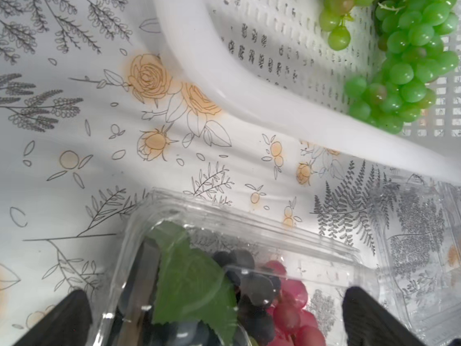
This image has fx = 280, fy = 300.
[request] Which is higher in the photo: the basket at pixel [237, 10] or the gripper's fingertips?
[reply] the basket at pixel [237, 10]
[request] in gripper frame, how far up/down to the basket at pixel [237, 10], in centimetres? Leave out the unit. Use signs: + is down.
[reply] -7.8
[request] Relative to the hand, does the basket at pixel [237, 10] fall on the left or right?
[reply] right
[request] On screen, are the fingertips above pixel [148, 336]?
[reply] yes
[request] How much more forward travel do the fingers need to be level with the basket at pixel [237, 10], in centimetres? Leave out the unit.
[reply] 16.1
